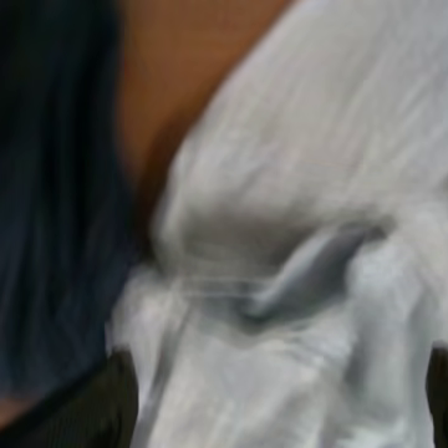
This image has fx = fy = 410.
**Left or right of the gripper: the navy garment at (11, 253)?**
Left.

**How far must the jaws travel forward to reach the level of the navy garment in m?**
0.078 meters.

